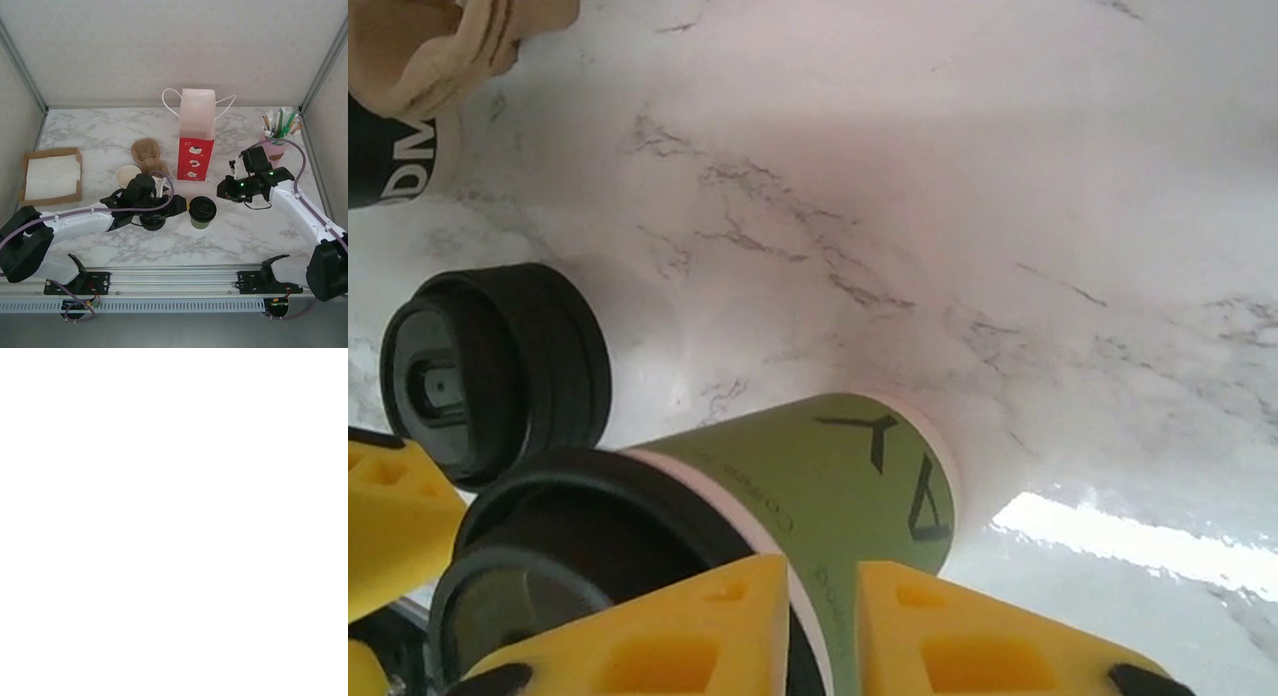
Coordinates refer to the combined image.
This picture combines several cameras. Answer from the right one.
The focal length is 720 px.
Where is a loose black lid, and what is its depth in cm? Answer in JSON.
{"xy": [494, 369], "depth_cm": 25.7}
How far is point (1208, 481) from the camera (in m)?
0.178
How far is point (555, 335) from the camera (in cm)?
27.2
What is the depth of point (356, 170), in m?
0.283
